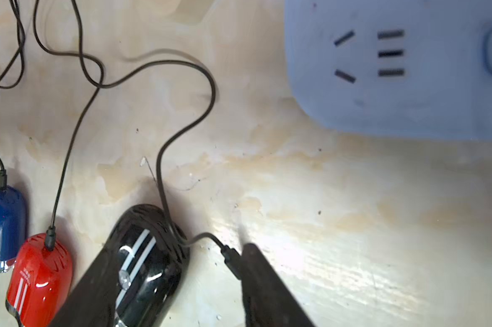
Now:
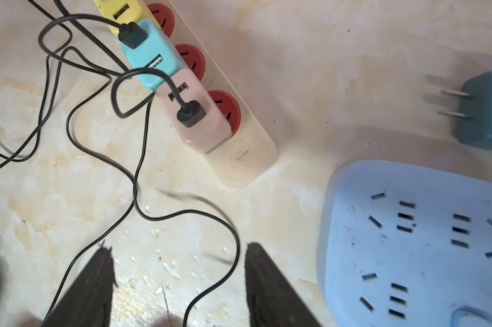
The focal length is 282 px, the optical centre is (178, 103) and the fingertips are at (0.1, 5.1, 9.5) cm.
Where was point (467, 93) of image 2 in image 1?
out of view
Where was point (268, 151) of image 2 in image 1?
out of view
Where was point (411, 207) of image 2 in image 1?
out of view
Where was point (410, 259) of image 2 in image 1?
out of view
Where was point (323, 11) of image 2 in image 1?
out of view
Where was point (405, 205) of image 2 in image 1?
out of view
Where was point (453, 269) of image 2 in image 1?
out of view
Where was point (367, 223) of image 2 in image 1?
out of view
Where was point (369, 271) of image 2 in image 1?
[342, 31]
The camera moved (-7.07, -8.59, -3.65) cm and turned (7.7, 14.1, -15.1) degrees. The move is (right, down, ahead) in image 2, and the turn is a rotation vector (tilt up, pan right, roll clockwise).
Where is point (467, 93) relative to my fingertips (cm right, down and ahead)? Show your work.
Same point in image 1: out of view, so can't triangulate
Depth: about 18.3 cm
Right of the camera = (x - centre x) * depth / focal length = (467 - 178) * 18.3 / 282 = 18.8 cm
Down from the camera = (y - centre y) * depth / focal length = (93 - 103) * 18.3 / 282 = -0.6 cm
From the fingertips = (right, down, depth) - fingertips = (18.8, -0.6, 18.3) - (0.1, 5.1, 9.5) = (18.7, -5.7, 8.8) cm
Between the fingers? no
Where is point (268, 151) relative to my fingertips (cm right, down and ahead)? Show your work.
Same point in image 1: out of view, so can't triangulate
Depth: about 19.1 cm
Right of the camera: about 6.1 cm
Down from the camera: about 3.1 cm
From the fingertips = (right, down, depth) - fingertips = (6.1, 3.1, 19.1) - (0.1, 5.1, 9.5) = (6.0, -2.0, 9.6) cm
Between the fingers? no
